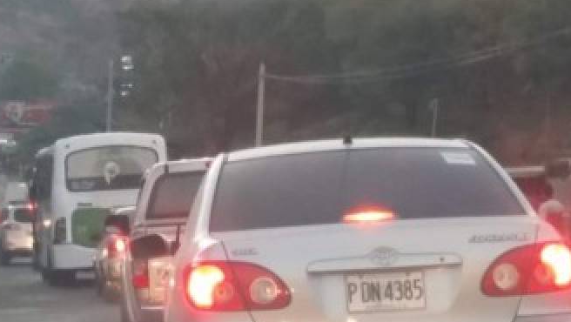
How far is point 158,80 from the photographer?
257ft

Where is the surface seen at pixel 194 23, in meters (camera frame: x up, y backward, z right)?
(6.12, -78.26, -4.06)

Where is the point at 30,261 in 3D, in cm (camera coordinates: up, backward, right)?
(-298, -5169, -755)

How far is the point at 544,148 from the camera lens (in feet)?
179

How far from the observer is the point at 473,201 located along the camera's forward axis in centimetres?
815

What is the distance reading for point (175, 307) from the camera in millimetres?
7988

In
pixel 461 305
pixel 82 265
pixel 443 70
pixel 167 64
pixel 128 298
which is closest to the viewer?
pixel 461 305

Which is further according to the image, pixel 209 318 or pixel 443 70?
pixel 443 70

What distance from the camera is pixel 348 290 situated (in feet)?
24.7

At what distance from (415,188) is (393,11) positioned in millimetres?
57447

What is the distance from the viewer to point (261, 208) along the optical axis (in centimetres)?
819

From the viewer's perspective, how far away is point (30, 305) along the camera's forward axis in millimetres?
24974

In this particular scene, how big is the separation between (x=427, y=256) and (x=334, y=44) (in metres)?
65.3

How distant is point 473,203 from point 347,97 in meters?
61.7

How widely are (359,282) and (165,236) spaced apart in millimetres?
6853

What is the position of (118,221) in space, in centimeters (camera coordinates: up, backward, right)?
(-55, -1578, -151)

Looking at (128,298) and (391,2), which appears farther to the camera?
(391,2)

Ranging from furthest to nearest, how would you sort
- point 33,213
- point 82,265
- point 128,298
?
point 33,213, point 82,265, point 128,298

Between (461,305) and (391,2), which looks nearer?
(461,305)

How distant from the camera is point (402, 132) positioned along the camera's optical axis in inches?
2624

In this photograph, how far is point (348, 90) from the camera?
69.3 metres

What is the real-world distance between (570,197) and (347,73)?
967 inches

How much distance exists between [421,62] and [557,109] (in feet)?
30.7
